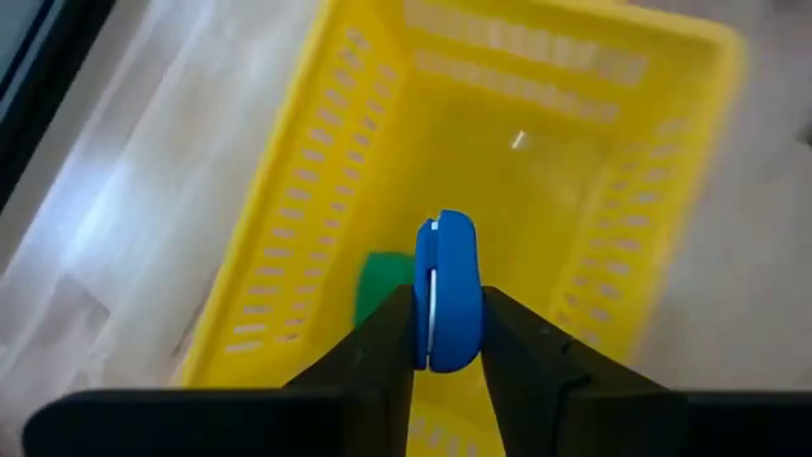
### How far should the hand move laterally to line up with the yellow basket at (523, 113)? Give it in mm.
Right: 36 millimetres.

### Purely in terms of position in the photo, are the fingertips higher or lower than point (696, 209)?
Lower.

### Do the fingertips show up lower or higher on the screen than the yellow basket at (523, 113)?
Lower.

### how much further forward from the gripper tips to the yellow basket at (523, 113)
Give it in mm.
77 millimetres.

